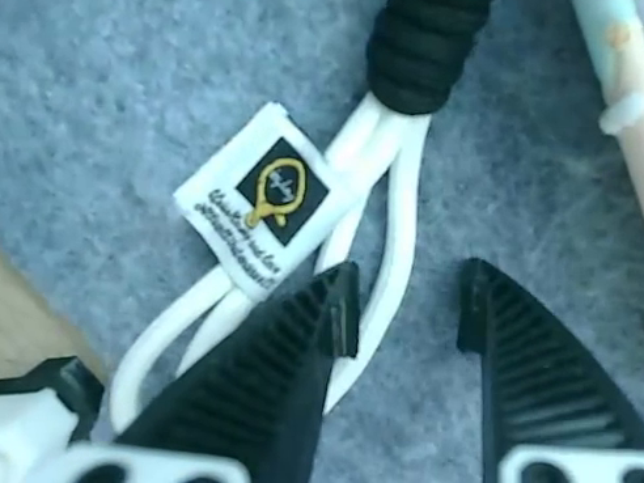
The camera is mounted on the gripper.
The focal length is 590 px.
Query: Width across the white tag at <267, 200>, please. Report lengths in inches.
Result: To fit around the white tag at <267, 200>, the fingers should spread 1.2 in.
